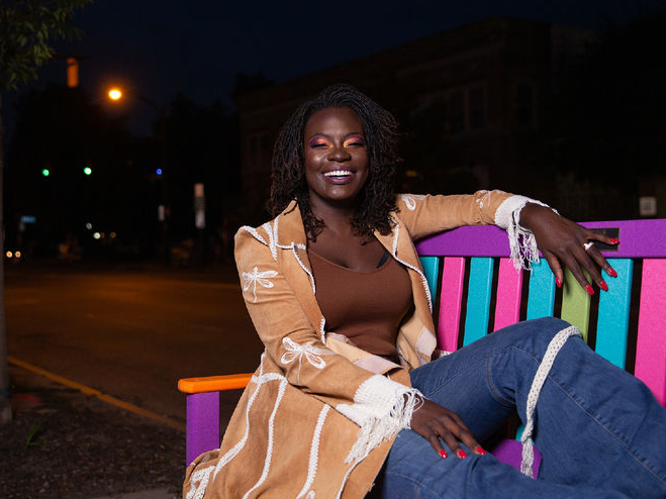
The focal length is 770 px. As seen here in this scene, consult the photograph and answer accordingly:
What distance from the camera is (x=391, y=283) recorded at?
273cm

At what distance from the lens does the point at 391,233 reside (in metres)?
2.89

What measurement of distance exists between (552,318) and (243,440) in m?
1.04

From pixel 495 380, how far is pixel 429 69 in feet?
88.4

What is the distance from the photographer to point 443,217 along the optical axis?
2.94m

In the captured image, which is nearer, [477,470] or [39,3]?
[477,470]

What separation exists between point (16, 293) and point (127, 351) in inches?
433

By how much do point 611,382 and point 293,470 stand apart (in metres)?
0.93

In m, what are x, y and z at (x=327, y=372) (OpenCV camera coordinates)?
(-0.02, 0.37, 2.28)

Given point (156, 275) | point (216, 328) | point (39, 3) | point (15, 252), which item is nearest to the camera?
point (39, 3)

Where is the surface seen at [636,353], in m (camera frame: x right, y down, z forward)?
(0.92, 0.32, 2.36)

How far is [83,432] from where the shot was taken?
203 inches

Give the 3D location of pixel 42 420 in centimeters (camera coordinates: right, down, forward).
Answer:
(-204, 120, 535)

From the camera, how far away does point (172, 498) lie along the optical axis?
384 cm

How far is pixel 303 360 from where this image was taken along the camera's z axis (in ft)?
7.67

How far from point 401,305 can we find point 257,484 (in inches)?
31.8

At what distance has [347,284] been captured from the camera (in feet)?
8.78

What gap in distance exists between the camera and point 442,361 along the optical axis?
8.27 ft

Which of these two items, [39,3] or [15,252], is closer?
[39,3]

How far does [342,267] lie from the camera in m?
2.74

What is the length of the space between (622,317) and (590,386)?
0.43 m

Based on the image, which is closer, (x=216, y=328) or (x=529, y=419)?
(x=529, y=419)

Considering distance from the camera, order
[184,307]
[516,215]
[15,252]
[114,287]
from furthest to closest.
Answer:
[15,252] > [114,287] > [184,307] > [516,215]
